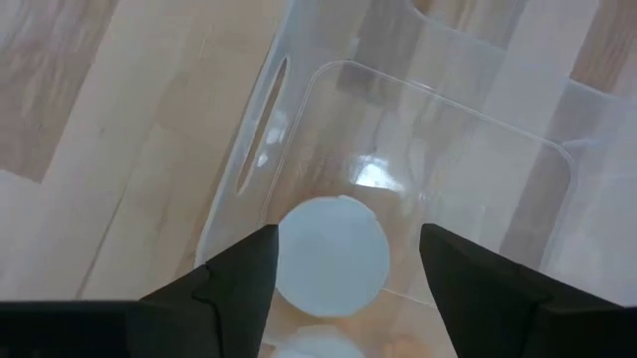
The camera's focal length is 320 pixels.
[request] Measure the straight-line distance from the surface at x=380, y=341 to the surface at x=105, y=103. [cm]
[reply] 21.0 cm
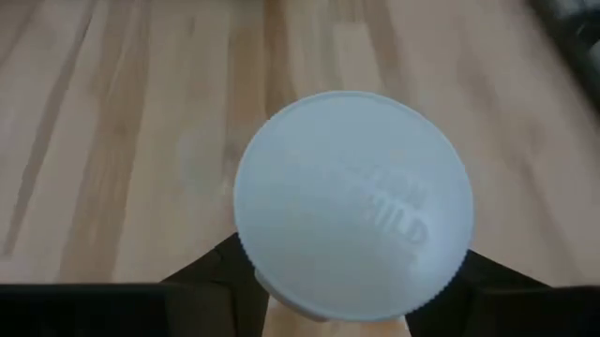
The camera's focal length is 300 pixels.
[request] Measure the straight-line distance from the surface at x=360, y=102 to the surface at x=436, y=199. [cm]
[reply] 2.7 cm
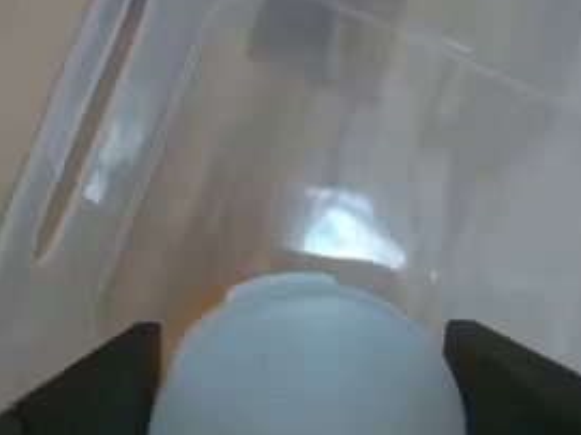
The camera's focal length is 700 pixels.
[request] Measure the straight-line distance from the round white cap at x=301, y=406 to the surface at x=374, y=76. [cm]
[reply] 12.1 cm
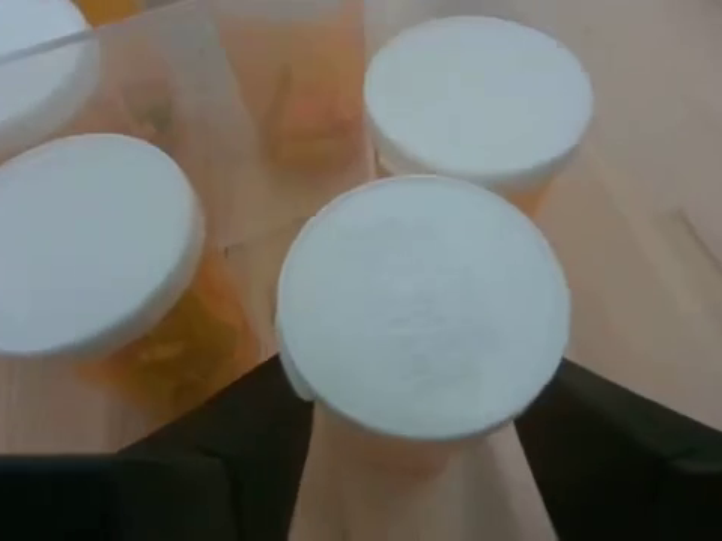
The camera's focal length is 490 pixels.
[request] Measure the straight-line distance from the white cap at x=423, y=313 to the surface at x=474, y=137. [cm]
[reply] 3.7 cm
